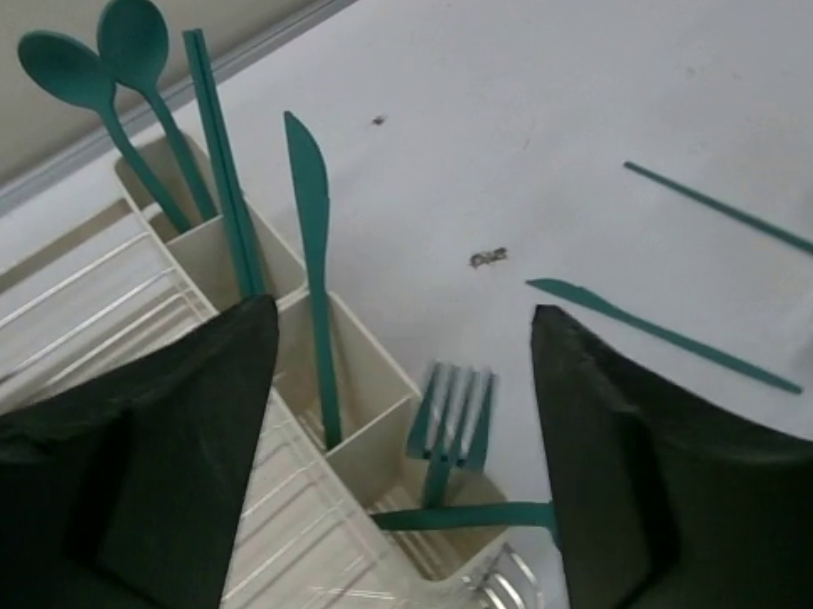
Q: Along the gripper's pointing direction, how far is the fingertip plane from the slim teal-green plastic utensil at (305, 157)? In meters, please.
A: 0.111m.
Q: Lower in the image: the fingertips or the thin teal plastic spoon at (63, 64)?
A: The fingertips are lower in the image.
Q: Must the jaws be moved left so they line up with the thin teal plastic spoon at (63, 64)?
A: yes
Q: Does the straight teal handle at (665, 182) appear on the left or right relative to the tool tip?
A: Easy: right.
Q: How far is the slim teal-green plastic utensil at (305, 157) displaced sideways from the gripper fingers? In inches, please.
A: 1.7in to the left, roughly.
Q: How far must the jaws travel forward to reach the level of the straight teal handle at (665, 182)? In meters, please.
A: 0.284m forward.
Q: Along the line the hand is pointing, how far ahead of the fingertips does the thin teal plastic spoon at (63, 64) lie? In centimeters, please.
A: Still 17.2cm.
